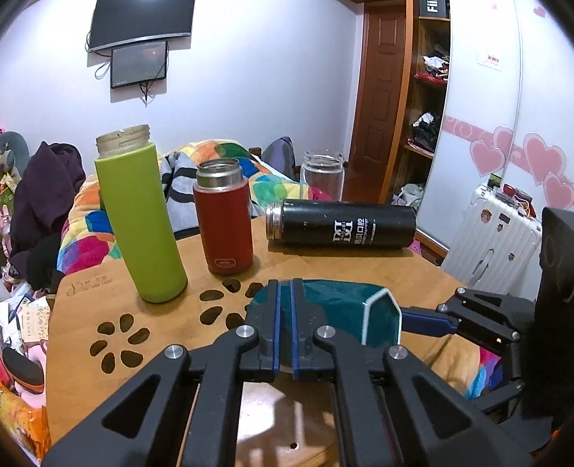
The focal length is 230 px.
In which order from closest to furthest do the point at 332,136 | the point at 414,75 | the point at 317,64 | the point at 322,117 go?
the point at 414,75
the point at 317,64
the point at 322,117
the point at 332,136

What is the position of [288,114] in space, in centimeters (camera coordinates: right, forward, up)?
(1.7, 190.0, 107.3)

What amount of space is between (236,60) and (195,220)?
5.264ft

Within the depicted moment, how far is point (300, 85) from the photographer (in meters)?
1.79

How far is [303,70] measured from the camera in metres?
1.71

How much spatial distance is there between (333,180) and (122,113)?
63.92 inches

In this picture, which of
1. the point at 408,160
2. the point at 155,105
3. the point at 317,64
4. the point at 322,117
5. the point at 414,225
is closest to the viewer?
the point at 414,225

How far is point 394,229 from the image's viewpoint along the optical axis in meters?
0.29

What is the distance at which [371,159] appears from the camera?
89.96 inches

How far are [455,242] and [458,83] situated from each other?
0.92 meters

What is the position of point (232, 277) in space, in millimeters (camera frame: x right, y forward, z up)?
(-65, 266, -53)

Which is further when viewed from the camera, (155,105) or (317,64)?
(317,64)

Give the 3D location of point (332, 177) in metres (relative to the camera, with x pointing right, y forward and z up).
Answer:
(0.065, 0.324, 0.080)

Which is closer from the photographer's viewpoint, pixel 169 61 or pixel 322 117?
pixel 169 61

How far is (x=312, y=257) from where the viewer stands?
0.994 ft

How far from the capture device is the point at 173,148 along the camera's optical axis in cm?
150.4

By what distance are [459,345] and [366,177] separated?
2458 mm

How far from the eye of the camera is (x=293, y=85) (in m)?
1.75

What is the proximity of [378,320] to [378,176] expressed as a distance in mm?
2427

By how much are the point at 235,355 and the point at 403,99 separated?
1581 millimetres

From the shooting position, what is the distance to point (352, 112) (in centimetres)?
224.9

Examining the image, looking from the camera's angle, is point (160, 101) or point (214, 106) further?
point (214, 106)

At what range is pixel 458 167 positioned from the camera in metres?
1.04
